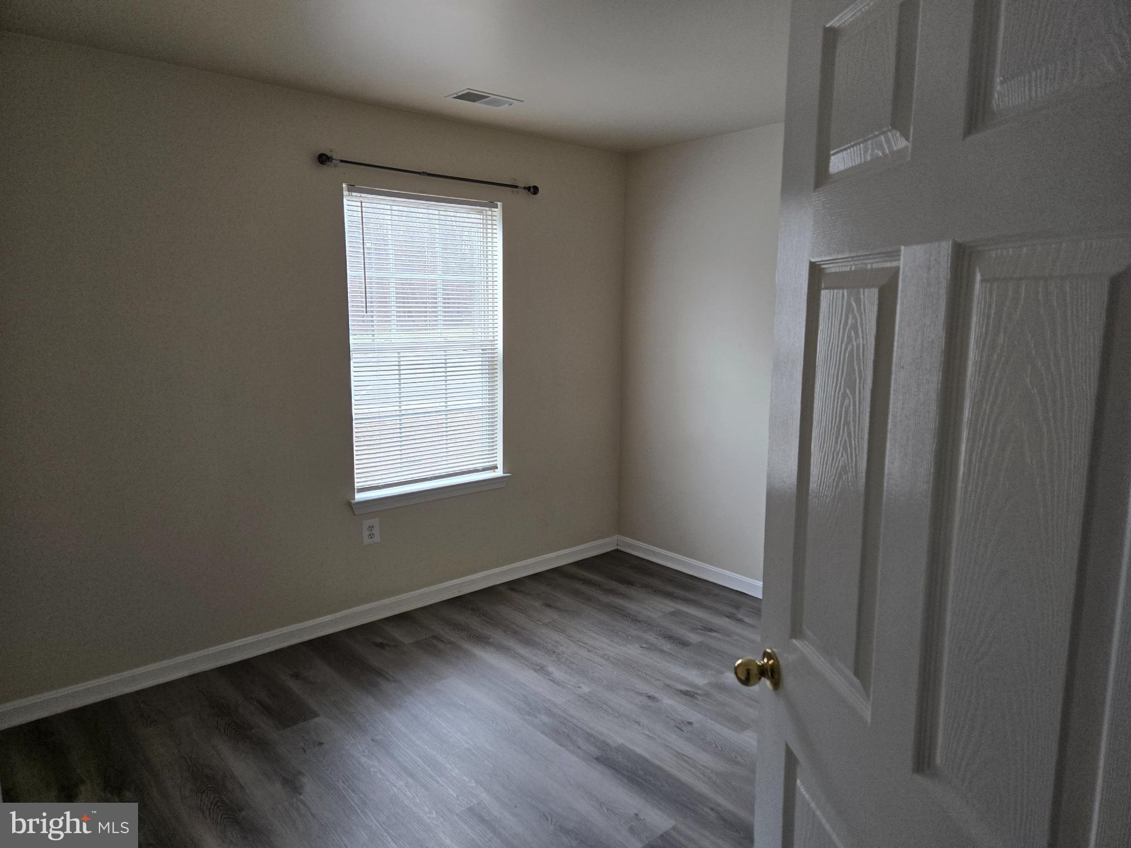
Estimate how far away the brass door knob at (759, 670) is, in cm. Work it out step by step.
Edges: (733, 668), (780, 668)
Actual size ≈ 7.9 cm
Apparent size = 780 - 733 = 47 px
Focal length ≈ 750 px
Distance = focal length · actual size / apparent size = 750 · 7.9 / 47 = 126.1 cm
